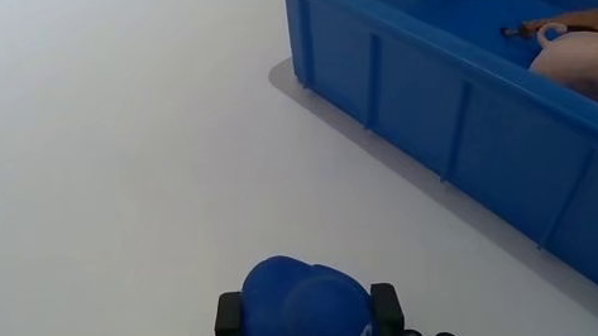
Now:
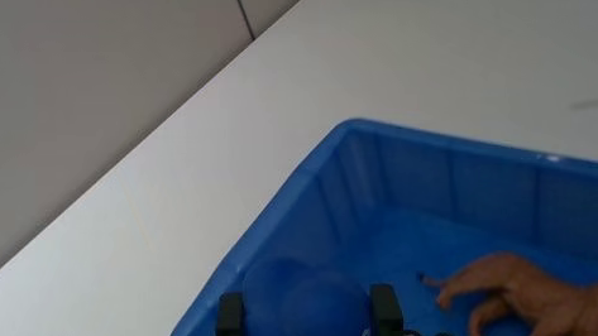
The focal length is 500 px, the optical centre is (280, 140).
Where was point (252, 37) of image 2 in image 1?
out of view
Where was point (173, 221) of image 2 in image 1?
out of view
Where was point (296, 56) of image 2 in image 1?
out of view
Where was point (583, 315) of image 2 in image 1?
out of view
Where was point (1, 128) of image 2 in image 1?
out of view
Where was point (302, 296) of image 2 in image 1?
on the gripper
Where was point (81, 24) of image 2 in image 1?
out of view
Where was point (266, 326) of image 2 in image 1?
on the gripper
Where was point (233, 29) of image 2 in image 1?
out of view
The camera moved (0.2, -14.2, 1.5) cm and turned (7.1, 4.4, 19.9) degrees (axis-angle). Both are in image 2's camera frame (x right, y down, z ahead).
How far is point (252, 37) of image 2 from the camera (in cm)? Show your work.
Same point in image 1: out of view, so can't triangulate
Estimated depth ≈ 59.1 cm
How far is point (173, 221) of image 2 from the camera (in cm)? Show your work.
Same point in image 1: out of view, so can't triangulate
Estimated depth ≈ 39.4 cm
